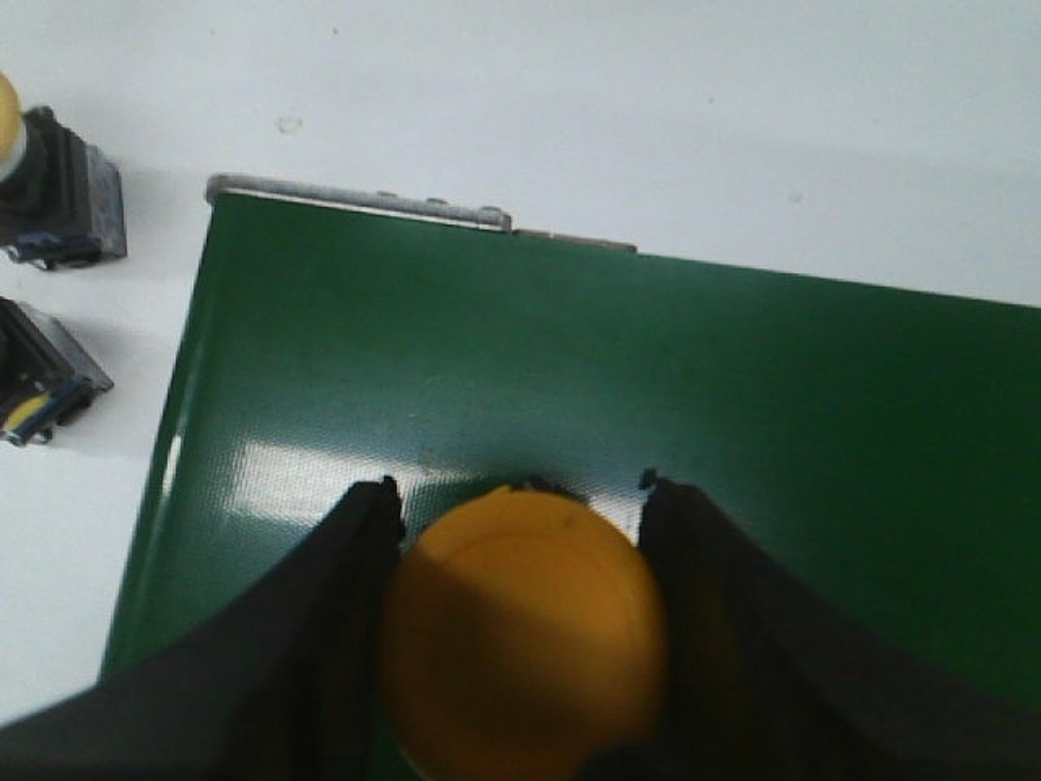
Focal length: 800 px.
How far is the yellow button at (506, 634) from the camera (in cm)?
10.8
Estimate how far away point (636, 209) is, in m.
0.28
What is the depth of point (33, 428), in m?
0.24
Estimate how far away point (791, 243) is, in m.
0.28
